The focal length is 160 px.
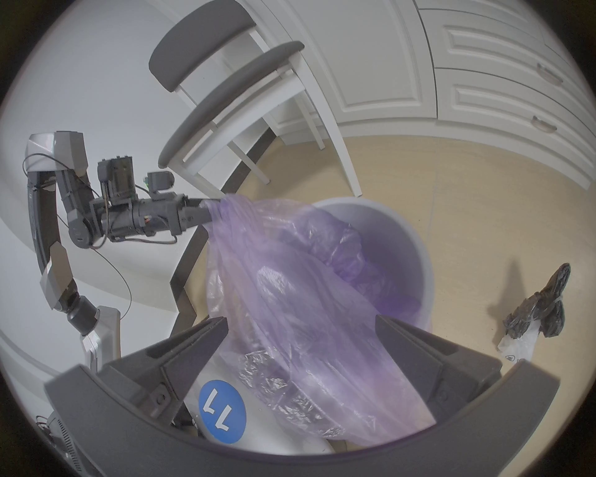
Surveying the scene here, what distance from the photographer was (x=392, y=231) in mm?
175

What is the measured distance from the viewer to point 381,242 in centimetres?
20.4

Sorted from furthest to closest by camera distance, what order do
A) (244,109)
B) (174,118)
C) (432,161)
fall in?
1. (174,118)
2. (432,161)
3. (244,109)

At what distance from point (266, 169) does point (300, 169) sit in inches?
11.12

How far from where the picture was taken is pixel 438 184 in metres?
0.361

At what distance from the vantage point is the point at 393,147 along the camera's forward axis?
0.499 meters

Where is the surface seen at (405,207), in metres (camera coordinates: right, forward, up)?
(0.302, 0.393, 0.089)

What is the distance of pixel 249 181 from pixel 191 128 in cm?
72.9

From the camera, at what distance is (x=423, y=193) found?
0.377 meters

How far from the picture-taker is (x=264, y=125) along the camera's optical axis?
0.976 m

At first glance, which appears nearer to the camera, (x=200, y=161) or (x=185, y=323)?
(x=200, y=161)

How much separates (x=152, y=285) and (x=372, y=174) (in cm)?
110.2

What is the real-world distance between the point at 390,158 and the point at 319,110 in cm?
35.8

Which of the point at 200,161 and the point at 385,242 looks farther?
the point at 200,161

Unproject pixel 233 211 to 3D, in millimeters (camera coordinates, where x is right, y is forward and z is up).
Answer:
(-82, 195, 35)

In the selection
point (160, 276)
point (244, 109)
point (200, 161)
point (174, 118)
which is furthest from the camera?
point (160, 276)

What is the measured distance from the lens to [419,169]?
0.411 meters

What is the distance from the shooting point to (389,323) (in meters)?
0.074

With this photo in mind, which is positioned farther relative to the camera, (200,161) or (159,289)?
(159,289)

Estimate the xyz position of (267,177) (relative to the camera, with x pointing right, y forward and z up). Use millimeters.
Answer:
(-156, 794, 318)

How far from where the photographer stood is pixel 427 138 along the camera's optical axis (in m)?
0.433

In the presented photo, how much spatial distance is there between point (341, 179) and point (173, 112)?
89.8 centimetres

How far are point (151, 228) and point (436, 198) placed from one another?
0.641m
